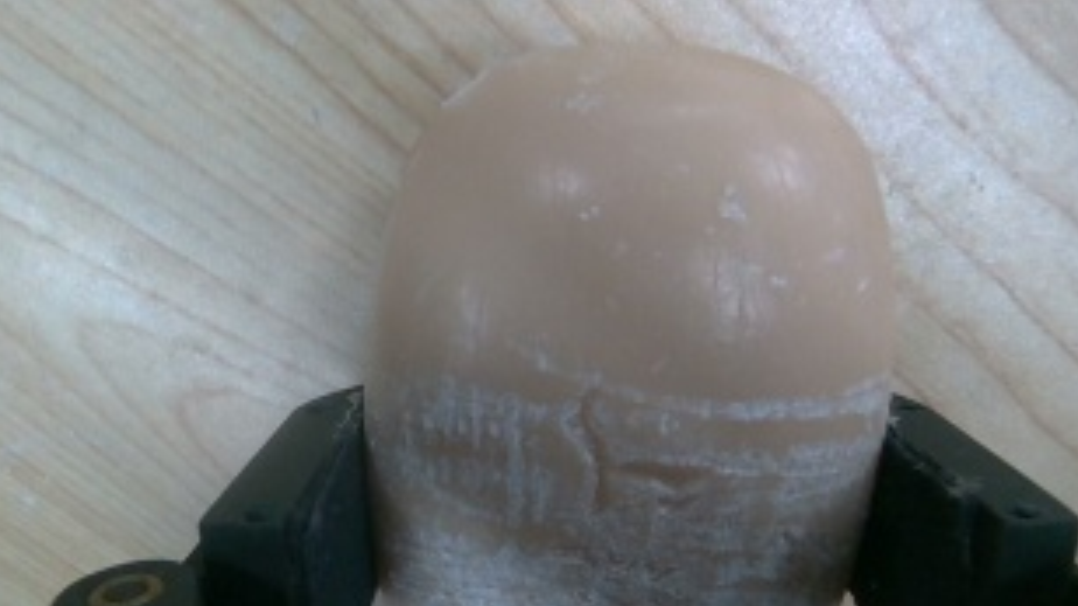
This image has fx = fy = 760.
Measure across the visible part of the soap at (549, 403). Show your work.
Physical size ≈ 5.2 cm
Opposite edges: (368, 383), (879, 442)
Size in pixels = √((879 - 368)² + (442 - 383)²) = 514 px
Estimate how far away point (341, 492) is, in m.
0.076
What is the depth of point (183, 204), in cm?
9.4
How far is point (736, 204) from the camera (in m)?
0.064
